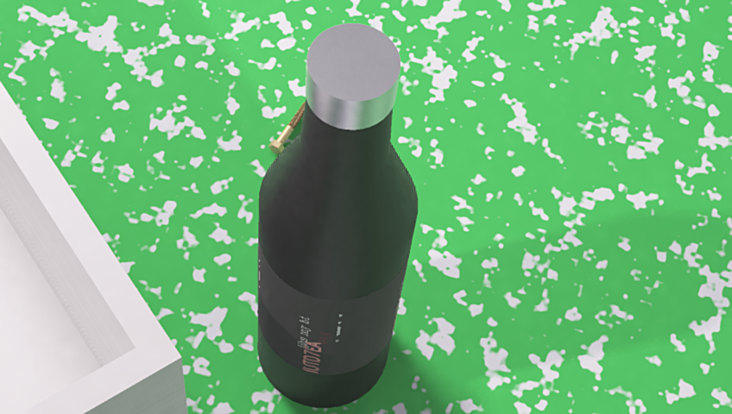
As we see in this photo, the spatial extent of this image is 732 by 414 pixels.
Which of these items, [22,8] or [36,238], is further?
[22,8]

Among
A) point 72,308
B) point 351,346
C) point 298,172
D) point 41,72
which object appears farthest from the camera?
point 41,72

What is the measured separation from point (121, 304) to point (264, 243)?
0.058 metres

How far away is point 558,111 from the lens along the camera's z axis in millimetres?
735

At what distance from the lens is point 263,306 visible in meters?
0.595

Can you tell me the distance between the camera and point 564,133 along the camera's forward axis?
28.70 inches

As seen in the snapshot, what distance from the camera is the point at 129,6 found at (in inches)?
29.44

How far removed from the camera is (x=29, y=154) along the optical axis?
1.853 ft

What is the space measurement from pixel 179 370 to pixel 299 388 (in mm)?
106

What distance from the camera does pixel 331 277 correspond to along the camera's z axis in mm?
532

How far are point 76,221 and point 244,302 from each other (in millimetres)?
137

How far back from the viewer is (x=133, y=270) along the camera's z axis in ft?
2.219

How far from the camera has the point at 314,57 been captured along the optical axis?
46.2 cm

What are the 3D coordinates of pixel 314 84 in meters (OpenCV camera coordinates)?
(-0.016, -0.039, 0.458)

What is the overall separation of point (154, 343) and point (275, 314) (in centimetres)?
6.8

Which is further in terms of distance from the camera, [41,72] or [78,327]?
[41,72]

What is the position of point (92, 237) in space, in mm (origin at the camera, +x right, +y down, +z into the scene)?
(-103, 12, 550)
